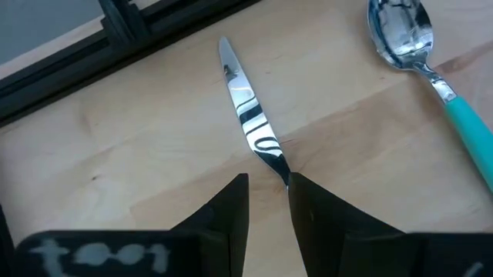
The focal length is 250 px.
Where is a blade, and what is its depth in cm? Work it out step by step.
Position in the image: (257, 130)
Edge pixels: (219, 52), (279, 175)
Size in the image = sqrt((279 - 219)^2 + (175 - 52)^2) = 137 px
Physical size ≈ 9.5 cm
Depth = focal length * physical size / size in the image = 250 * 9.5 / 137 = 17.3 cm
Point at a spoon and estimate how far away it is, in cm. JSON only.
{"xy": [399, 23], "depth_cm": 15.1}
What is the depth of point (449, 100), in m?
0.151
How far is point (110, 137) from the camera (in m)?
0.179
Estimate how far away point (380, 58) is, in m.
0.167
